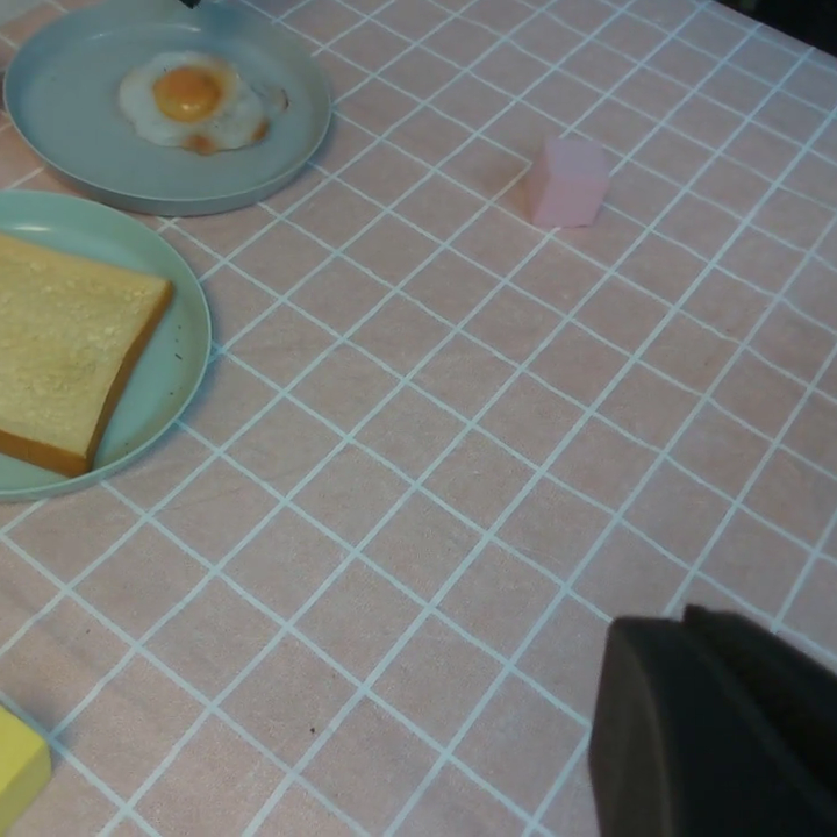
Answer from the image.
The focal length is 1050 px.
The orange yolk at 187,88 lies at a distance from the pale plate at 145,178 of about 7.3 cm.
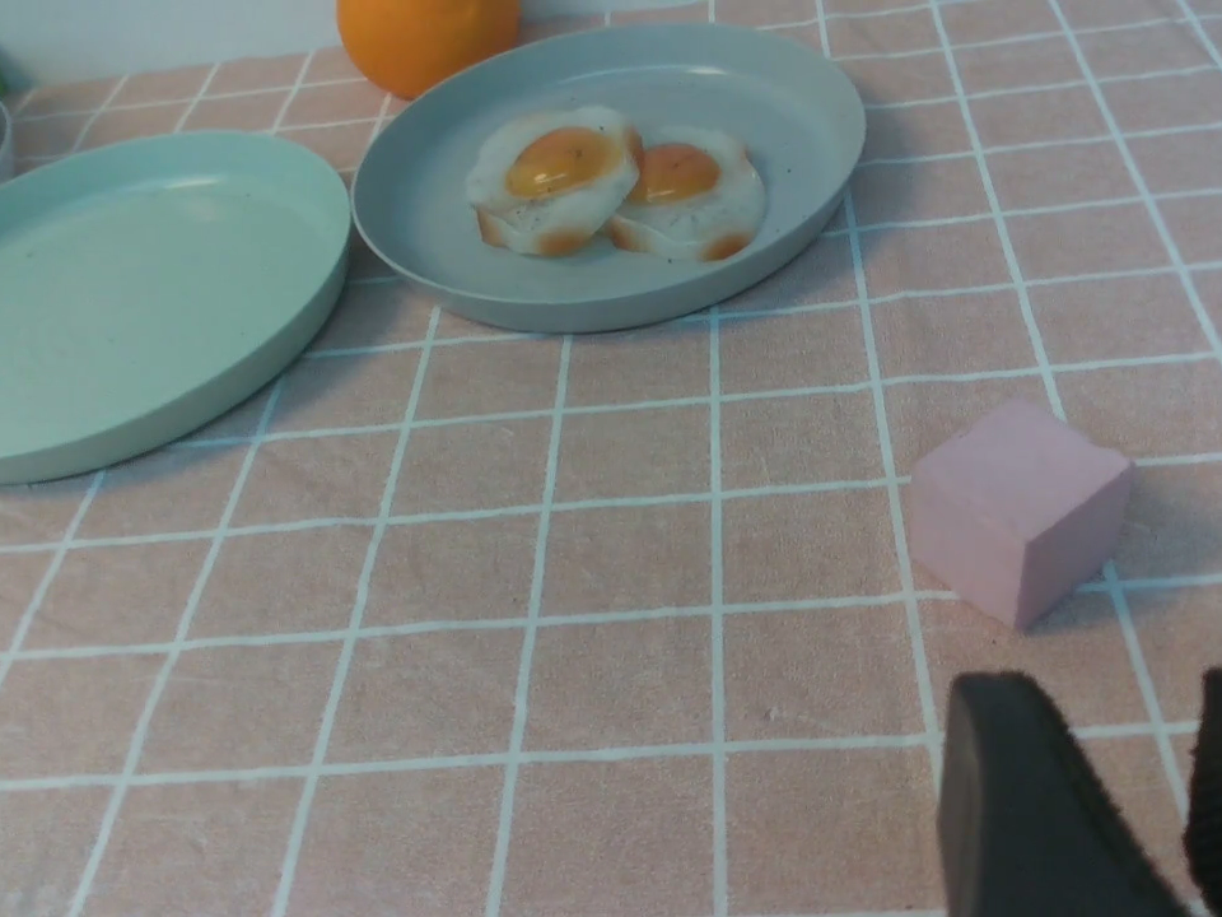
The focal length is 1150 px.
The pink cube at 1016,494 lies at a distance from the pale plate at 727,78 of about 27.5 cm.
